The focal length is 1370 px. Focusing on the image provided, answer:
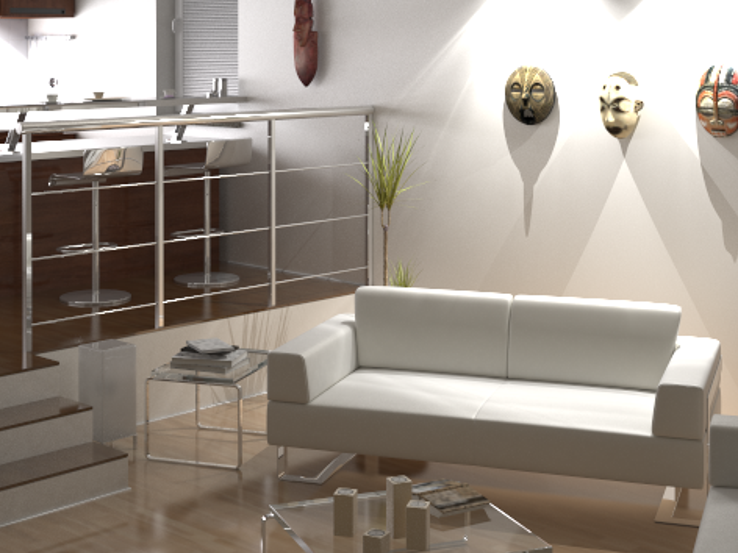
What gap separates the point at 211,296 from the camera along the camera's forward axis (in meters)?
7.72

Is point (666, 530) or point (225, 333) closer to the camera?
point (666, 530)

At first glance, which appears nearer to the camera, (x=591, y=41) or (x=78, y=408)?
(x=78, y=408)

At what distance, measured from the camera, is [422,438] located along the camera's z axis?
5641 mm

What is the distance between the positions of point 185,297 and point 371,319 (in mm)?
1696

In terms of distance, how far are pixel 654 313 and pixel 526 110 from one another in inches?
61.5

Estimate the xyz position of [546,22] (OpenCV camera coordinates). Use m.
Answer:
(0.91, -1.29, 6.91)

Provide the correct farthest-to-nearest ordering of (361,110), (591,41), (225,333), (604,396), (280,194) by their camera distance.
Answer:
(280,194) > (361,110) > (225,333) > (591,41) > (604,396)

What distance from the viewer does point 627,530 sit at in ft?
17.9

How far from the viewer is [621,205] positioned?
22.2 feet

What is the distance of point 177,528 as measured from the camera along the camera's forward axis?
546 centimetres

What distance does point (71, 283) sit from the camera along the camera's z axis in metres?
8.00

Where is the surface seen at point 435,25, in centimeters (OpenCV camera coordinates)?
(37, -137, 742)

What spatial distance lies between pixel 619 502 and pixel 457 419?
771mm

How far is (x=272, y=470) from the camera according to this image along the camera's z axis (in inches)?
242

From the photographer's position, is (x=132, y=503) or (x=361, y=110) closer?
(x=132, y=503)

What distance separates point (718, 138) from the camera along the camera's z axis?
6.34m

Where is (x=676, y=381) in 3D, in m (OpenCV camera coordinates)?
(1.16, 0.39, 5.32)

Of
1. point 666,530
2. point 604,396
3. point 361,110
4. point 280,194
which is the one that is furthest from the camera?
point 280,194

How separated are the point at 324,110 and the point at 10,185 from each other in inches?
70.7

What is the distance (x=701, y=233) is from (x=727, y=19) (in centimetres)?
101

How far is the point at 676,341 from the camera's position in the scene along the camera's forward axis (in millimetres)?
5947

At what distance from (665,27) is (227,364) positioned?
2.58 metres
